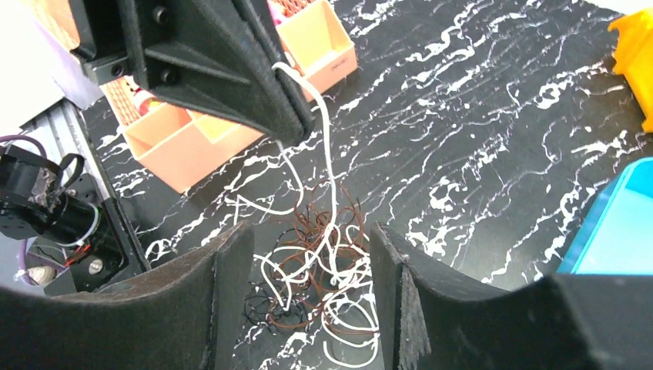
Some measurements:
Camera distance of point [334, 251], in mm? Number only.
=> 377
distance from camera to point [507, 125], in mm? Number only.
=> 407
Quick one: depth of point [299, 297], in mm? Number only.
=> 362
Estimate the camera's range to point [593, 207]. Answer in mm. Number only.
=> 331
Nearer to camera: point [228, 175], or point [319, 266]?
=> point [319, 266]
Estimate the distance between the camera and point [494, 21]. Answer in mm. Number only.
=> 497
